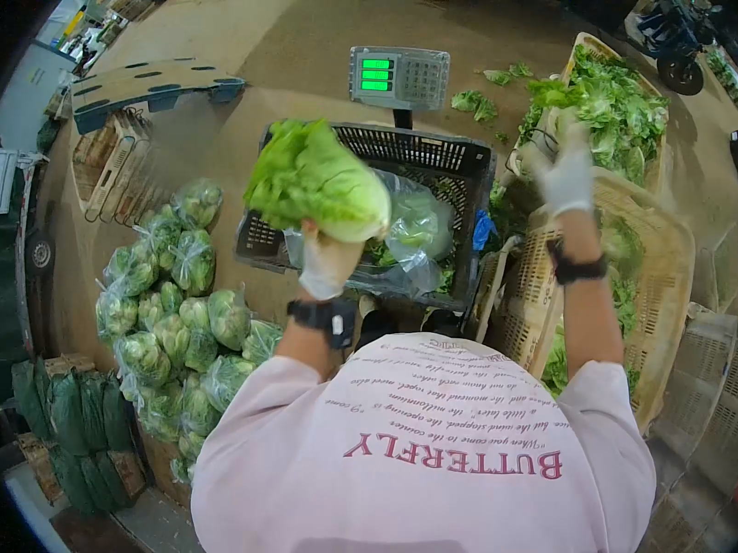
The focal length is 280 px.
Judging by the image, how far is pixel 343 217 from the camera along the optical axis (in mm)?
315

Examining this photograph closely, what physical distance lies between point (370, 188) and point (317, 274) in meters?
0.129

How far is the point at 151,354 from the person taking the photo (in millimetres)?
1037

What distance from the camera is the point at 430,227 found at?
1.736 ft

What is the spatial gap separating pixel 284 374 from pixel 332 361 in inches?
2.77

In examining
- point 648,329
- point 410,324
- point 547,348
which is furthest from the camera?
point 410,324

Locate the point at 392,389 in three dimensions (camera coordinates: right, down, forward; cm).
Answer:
(2.0, 10.4, 24.6)

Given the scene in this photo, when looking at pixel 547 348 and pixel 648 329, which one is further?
pixel 648 329

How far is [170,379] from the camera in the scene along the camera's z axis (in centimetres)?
116.1

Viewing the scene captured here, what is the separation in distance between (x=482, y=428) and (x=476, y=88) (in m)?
1.663

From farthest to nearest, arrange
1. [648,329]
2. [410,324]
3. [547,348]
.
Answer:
[410,324] → [648,329] → [547,348]

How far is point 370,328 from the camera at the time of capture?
126.0 centimetres

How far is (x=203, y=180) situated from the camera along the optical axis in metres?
1.397

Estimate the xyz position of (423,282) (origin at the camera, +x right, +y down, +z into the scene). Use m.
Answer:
(0.106, 0.012, 0.539)

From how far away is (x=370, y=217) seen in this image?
32.8 cm

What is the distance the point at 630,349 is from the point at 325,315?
891 millimetres

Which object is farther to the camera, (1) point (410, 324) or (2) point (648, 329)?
(1) point (410, 324)

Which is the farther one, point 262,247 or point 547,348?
point 262,247

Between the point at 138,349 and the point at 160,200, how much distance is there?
0.876 meters

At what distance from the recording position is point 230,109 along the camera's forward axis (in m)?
1.469

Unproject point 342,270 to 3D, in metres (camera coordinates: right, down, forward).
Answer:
(-0.037, -0.009, 0.388)

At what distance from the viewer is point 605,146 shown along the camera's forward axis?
51.9 cm

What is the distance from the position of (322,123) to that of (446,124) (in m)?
1.269
